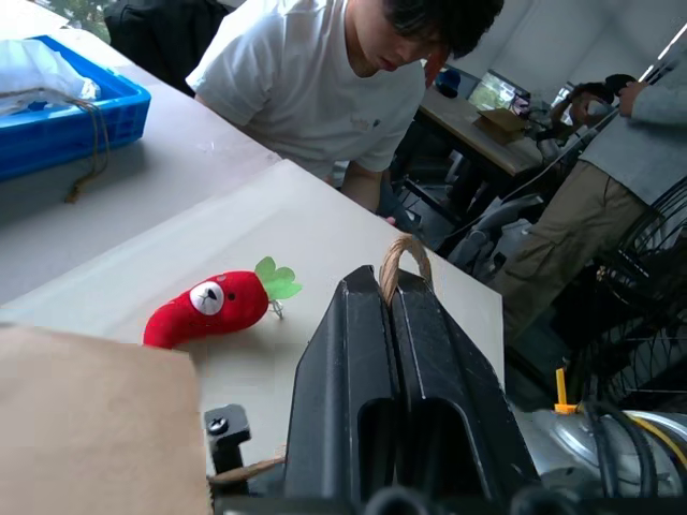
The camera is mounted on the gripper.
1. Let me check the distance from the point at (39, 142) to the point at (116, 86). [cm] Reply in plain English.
The point at (116, 86) lies at a distance from the point at (39, 142) of about 12.8 cm.
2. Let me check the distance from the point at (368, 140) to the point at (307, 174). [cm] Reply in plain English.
The point at (307, 174) lies at a distance from the point at (368, 140) of about 30.6 cm.
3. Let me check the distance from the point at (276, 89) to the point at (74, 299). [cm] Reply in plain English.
The point at (74, 299) lies at a distance from the point at (276, 89) of about 57.9 cm.
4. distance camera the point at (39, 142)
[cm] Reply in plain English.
The distance between the lens and the point at (39, 142) is 35.1 cm.
